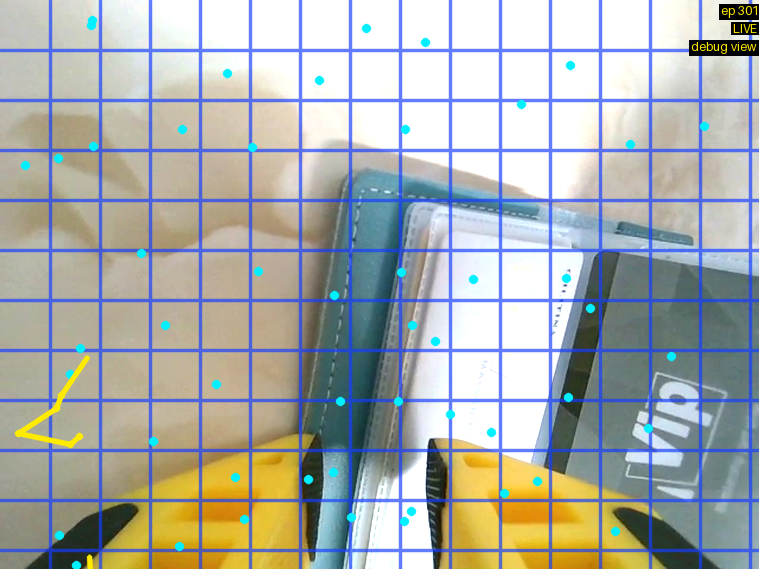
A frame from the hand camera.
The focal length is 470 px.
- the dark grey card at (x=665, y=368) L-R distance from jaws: right 7.4 centimeters
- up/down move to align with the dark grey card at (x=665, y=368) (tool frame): up 0.2 centimeters
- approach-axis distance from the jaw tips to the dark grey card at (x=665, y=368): 2.8 centimeters
